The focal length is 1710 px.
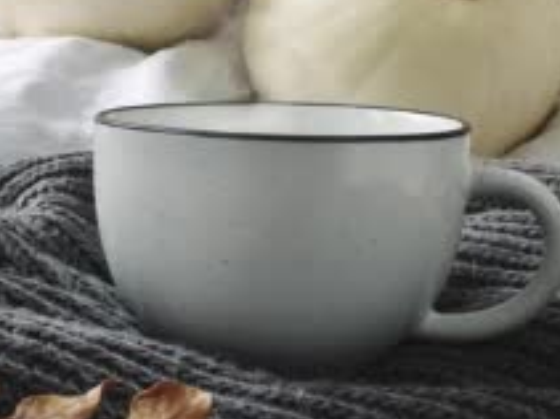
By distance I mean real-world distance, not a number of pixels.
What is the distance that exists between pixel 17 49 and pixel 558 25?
305 millimetres

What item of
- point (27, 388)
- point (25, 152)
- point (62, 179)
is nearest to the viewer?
point (27, 388)

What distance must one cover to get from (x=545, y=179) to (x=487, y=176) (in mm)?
142

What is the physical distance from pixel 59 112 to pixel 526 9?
0.26 m

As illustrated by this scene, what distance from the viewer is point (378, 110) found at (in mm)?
661

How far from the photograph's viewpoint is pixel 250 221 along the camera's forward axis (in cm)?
58

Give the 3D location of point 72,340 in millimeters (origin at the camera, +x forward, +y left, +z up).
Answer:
(581, 70, -44)

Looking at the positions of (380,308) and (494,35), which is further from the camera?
(494,35)

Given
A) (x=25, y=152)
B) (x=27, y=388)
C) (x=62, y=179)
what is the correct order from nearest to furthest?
(x=27, y=388), (x=62, y=179), (x=25, y=152)

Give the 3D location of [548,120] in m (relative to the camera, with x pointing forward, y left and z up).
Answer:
(0.99, -0.15, 0.05)

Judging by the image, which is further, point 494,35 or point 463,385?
point 494,35

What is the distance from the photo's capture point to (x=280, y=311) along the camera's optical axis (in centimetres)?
59

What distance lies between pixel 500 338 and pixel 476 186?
0.06 m

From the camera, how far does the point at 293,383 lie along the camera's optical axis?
1.93 ft

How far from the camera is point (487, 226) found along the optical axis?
721 mm

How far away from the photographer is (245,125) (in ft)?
2.17

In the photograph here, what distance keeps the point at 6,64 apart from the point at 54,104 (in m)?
0.04

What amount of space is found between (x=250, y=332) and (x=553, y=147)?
1.26 ft

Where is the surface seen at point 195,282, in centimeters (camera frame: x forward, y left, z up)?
(59, 3, -3)

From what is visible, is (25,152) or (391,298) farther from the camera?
(25,152)

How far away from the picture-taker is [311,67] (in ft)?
3.06

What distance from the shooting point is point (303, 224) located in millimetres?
578

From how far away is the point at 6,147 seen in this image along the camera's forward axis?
0.89 m
